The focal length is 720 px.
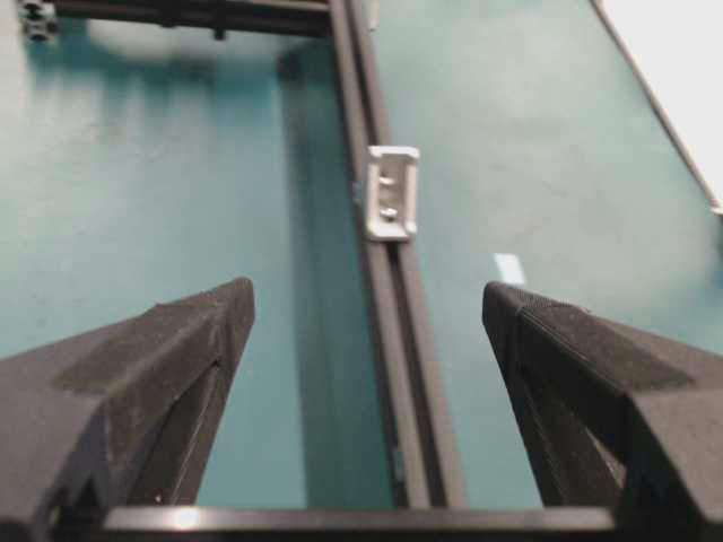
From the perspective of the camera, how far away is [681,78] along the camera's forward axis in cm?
47.4

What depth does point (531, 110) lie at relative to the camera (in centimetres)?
42.8

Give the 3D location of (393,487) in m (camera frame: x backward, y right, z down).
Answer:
(-0.241, 0.015, 0.074)

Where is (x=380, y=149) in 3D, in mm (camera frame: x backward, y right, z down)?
(-286, 12, -46)

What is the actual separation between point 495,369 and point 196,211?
0.152 metres

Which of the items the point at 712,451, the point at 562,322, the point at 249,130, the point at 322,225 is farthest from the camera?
the point at 249,130

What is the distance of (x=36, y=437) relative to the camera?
0.288 ft

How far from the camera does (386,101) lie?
1.350ft

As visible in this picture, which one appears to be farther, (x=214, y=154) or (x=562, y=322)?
(x=214, y=154)

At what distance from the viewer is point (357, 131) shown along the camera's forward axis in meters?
0.334

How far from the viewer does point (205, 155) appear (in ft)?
1.172

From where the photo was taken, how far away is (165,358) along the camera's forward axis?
11.0cm

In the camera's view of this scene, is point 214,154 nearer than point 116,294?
No

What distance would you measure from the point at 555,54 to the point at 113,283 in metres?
0.326

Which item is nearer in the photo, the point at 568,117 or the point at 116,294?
the point at 116,294

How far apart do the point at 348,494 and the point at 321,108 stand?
21.9cm

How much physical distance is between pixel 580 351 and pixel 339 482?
0.167 m

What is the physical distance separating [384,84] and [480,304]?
0.531 feet

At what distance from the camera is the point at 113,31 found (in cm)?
41.1

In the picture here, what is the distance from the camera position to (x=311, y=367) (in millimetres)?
288

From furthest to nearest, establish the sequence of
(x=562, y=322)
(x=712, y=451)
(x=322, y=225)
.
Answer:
(x=322, y=225)
(x=562, y=322)
(x=712, y=451)

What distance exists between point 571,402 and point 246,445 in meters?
0.172

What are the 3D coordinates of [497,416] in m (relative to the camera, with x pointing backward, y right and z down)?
(-0.288, 0.060, 0.060)
